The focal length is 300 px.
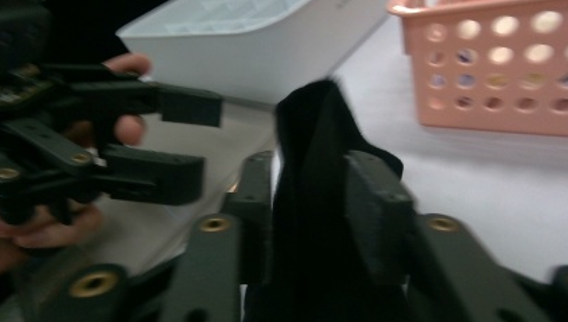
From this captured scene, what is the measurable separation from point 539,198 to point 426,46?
0.315 ft

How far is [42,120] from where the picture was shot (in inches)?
5.95

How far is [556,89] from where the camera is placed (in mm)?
150

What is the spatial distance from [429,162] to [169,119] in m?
0.167

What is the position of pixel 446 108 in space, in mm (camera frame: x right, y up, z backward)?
(101, 33, -188)

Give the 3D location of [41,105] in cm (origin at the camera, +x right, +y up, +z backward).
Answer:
(-12.4, 2.9, -15.4)

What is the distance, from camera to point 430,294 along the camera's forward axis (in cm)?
6.1

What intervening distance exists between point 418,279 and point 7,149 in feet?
0.531

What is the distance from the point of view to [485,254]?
2.37 inches

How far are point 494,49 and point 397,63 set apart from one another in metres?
0.135

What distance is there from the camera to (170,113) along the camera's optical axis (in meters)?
0.195

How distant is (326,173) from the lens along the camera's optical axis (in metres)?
0.135

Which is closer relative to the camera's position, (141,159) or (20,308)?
(141,159)

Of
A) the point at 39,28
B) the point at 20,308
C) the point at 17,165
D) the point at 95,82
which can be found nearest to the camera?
the point at 17,165

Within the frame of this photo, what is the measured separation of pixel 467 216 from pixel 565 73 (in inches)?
3.23

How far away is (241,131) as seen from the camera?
0.911 ft

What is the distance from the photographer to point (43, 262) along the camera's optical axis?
0.236m

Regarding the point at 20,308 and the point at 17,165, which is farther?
the point at 20,308

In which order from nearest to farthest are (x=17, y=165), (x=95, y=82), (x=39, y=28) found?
(x=17, y=165), (x=39, y=28), (x=95, y=82)

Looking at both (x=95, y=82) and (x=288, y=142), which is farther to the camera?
(x=95, y=82)

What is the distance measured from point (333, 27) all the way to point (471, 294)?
274mm

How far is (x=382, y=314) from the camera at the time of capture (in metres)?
0.101

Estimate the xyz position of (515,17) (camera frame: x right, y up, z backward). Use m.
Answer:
(0.106, 0.065, -0.136)
